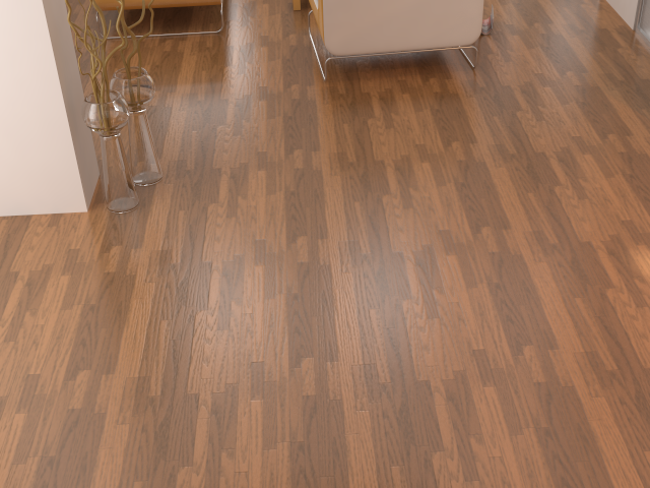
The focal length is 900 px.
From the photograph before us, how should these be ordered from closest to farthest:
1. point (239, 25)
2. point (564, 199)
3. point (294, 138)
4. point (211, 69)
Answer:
1. point (564, 199)
2. point (294, 138)
3. point (211, 69)
4. point (239, 25)

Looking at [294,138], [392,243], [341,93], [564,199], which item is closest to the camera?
[392,243]

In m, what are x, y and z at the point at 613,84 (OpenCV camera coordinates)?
(1.63, -0.90, 5.10)

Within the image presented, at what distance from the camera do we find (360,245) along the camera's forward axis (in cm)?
384

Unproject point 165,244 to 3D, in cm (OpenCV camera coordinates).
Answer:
(-69, 0, 389)

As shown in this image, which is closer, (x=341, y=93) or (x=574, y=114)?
(x=574, y=114)

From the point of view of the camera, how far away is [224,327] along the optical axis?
11.2ft

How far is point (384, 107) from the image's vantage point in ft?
16.3

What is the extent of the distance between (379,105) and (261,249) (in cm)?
150

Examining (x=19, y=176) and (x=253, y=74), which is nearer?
(x=19, y=176)

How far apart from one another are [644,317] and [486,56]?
101 inches

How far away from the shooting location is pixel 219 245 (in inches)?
152

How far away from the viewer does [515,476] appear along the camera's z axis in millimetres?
2757

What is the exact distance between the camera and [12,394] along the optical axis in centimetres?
313

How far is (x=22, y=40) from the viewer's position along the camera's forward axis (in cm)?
367

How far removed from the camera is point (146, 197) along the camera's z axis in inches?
166

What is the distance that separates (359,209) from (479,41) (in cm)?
214

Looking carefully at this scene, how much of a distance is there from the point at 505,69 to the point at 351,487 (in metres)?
3.28

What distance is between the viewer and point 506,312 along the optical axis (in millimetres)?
3425

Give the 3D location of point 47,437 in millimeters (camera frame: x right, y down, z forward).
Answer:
(-914, 637, 2959)

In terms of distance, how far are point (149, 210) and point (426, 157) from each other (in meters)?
1.37

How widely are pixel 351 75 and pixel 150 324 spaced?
7.97 ft

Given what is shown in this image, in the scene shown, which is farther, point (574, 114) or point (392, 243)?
point (574, 114)
